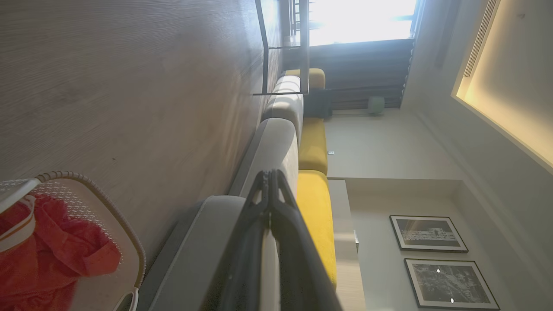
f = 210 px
What is the distance between the camera and the point at <474, 42>? A rough figure will do. Answer in a sentence.
Answer: From where the picture was taken, the point at <474, 42> is about 2.2 m away.
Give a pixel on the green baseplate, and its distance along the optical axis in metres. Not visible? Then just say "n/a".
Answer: n/a
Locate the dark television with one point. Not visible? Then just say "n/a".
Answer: n/a
Farther one, the point at <286, 149> or the point at <125, 28>? Answer in a sentence.
Answer: In terms of distance to the camera, between the point at <286, 149> and the point at <125, 28> the larger belongs to the point at <286, 149>.
closer to camera: the point at <335, 114> or the laundry basket? Answer in a sentence. Not visible? Then just say "n/a".
Answer: For the point at <335, 114> versus the laundry basket, closer to the camera is the laundry basket.
